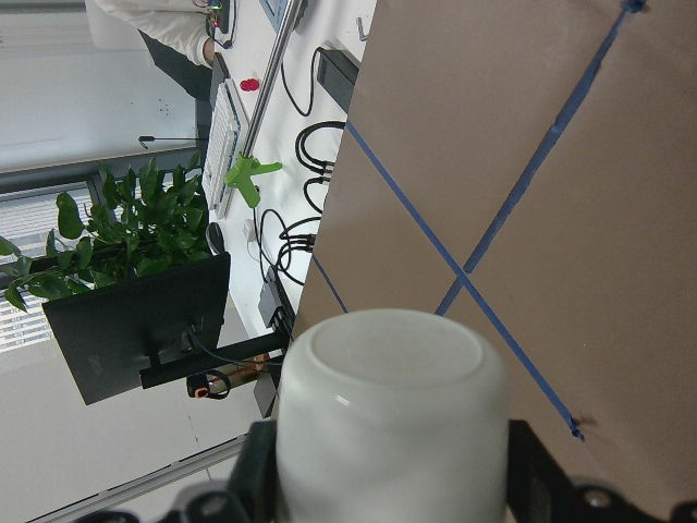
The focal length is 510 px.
Prompt: Estimate, in the real 3D scene, the distance from the spot at pixel <498, 51> to the spot at pixel <471, 476>. Give it in centimeters. Number only.
Response: 34

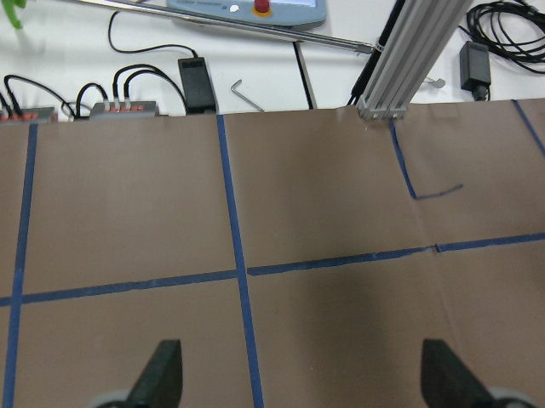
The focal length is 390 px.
Prompt: Estimate, in the real 3D scene, the distance from the spot at pixel <528, 78> to the spot at pixel <46, 82>. Give it in centimeters. Number only.
Response: 88

